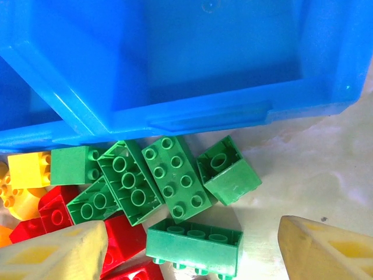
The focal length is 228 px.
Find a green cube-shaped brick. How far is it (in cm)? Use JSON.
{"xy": [228, 171], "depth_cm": 14.7}
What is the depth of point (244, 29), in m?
0.183
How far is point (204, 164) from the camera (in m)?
0.172
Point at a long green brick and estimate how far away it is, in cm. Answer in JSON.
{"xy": [195, 245], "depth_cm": 14.7}
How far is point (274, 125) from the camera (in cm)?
17.0
